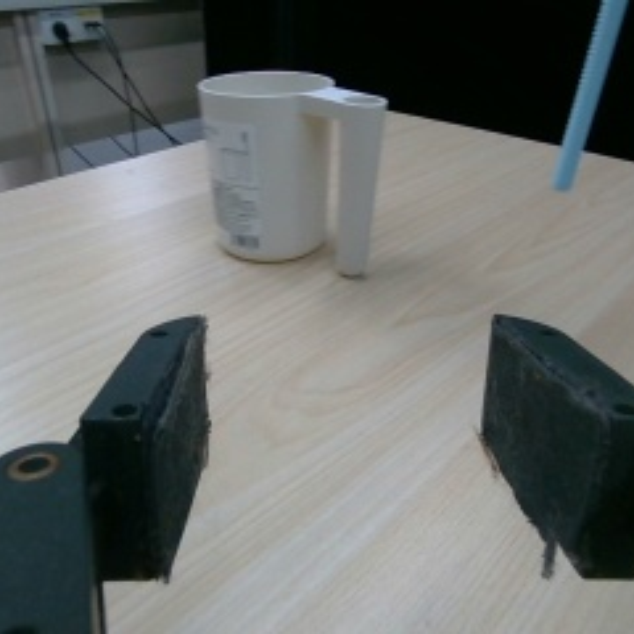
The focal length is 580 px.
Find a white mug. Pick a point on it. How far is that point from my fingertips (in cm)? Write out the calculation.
Where the fingertips would meet: at (349, 355), depth ≈ 11.4 cm
White mug: at (268, 109), depth ≈ 29.1 cm
Ahead = object depth − fingertip depth = 29.1 − 11.4 = 17.7 cm
Right of the fingertips ≈ -2.6 cm
Down from the fingertips ≈ -11.3 cm
Total distance = √(ahead² + right² + down²) = √(17.7² + (-2.6)² + (-11.3)²) = 21.2 cm
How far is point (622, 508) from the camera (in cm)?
7.3
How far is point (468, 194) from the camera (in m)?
0.44
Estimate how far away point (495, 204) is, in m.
0.42
